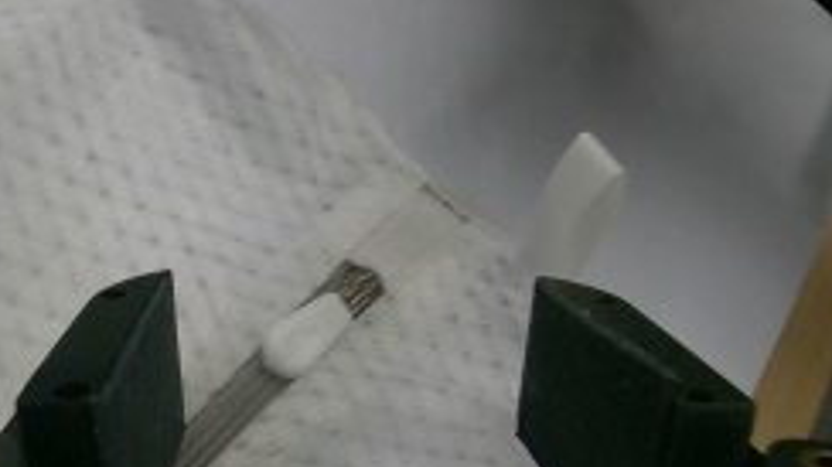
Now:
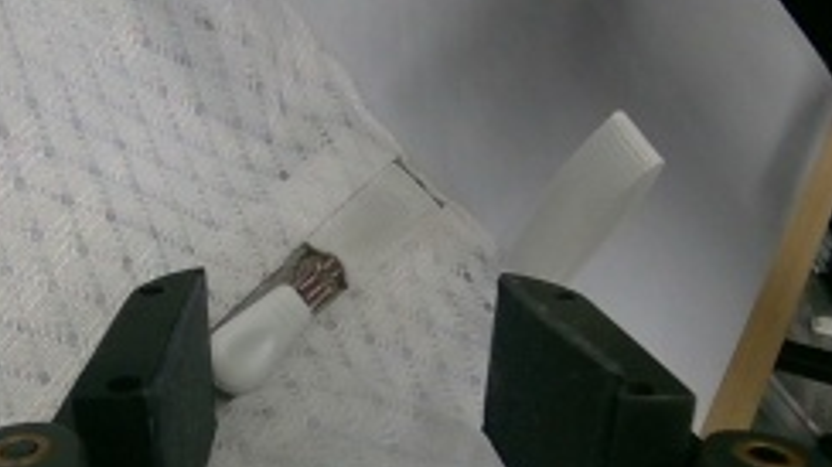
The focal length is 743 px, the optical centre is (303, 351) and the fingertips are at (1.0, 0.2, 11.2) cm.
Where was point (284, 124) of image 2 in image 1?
[326, 167]
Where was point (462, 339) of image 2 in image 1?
[482, 331]
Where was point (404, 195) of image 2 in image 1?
[431, 215]
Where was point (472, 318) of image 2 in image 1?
[491, 313]
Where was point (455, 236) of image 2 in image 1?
[478, 246]
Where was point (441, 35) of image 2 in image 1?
[464, 79]
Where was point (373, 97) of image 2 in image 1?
[402, 137]
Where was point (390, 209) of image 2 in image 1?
[419, 227]
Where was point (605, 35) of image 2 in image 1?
[628, 61]
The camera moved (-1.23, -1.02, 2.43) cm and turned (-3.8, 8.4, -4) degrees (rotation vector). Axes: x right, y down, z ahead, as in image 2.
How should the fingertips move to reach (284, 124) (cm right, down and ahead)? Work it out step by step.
Match in image 1: (326, 167)
Lens distortion: small
Corrected for the turn = (326, 167) rotated by (3.8, -8.4, 4) degrees = (231, 111)
Parallax in x = 231 - 284 = -53 px
Pixels from centre = 231 - 303 = -72 px
Depth = (focal length * move right - pixels from centre * move ahead) / parallax = (743 * (-1.23) - (-72) * 2.43) / (-53) = (-913.89 - (-174.96)) / (-53) = -738.93 / (-53) = 13.9 cm
Right of the camera = (x - centre x) * depth / focal length = (284 - 303) * 13.9 / 743 = -0.4 cm
Down from the camera = (y - centre y) * depth / focal length = (124 - 351) * 13.9 / 743 = -4.2 cm
From the fingertips = (right, down, depth) - fingertips = (-0.4, -4.2, 13.9) - (1.0, 0.2, 11.2) = (-1.4, -4.4, 2.7) cm
Between the fingers? no
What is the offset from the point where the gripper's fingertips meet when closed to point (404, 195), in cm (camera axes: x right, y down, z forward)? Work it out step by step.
Match in image 1: (431, 215)
Lens distortion: small
Corrected for the turn = (431, 215) rotated by (3.8, -8.4, 4) degrees = (333, 171)
Parallax in x = 333 - 404 = -71 px
Pixels from centre = 333 - 303 = 30 px
Depth = (focal length * move right - pixels from centre * move ahead) / parallax = (743 * (-1.23) - 30 * 2.43) / (-71) = (-913.89 - 72.9) / (-71) = -986.79 / (-71) = 13.9 cm
Right of the camera = (x - centre x) * depth / focal length = (404 - 303) * 13.9 / 743 = 1.9 cm
Down from the camera = (y - centre y) * depth / focal length = (195 - 351) * 13.9 / 743 = -2.9 cm
From the fingertips = (right, down, depth) - fingertips = (1.9, -2.9, 13.9) - (1.0, 0.2, 11.2) = (0.9, -3.1, 2.7) cm
Between the fingers? no
